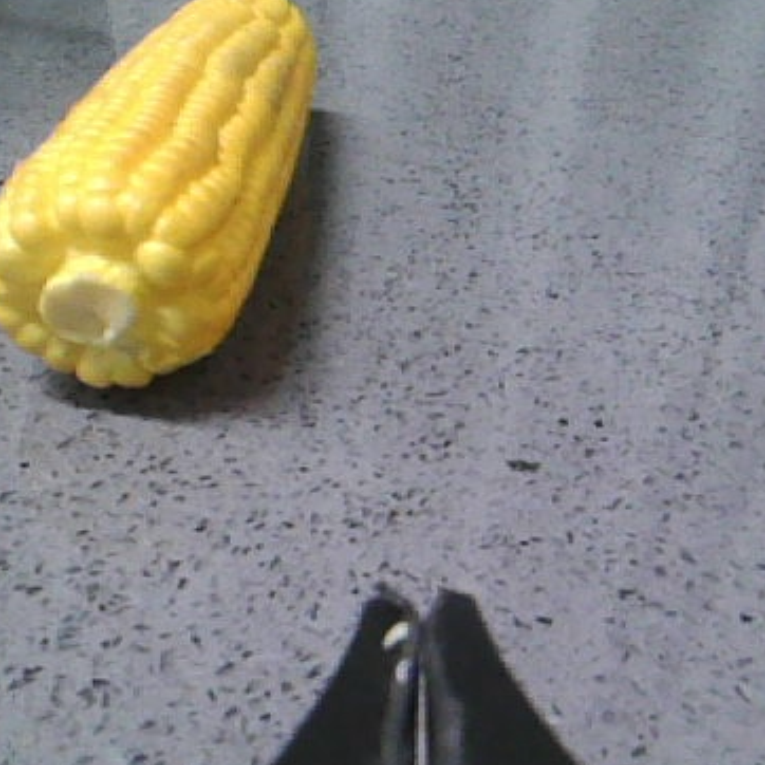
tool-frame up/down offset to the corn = Up by 31 millimeters.
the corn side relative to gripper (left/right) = Left.
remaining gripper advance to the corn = 82 millimeters.
